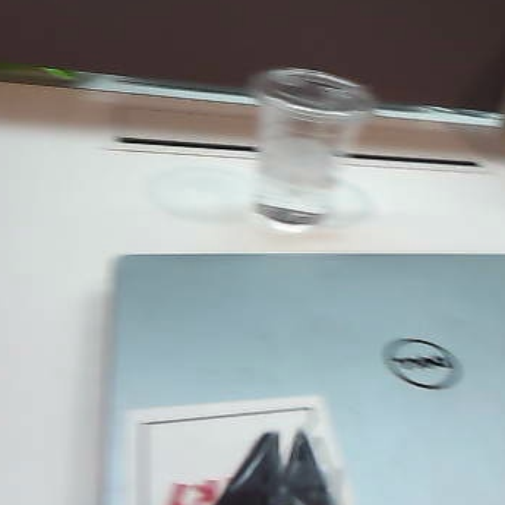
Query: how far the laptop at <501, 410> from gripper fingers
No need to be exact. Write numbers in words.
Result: eleven inches
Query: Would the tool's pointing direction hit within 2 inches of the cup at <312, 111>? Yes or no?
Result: no
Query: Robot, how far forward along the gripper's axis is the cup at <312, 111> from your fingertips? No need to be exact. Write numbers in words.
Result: fourteen inches
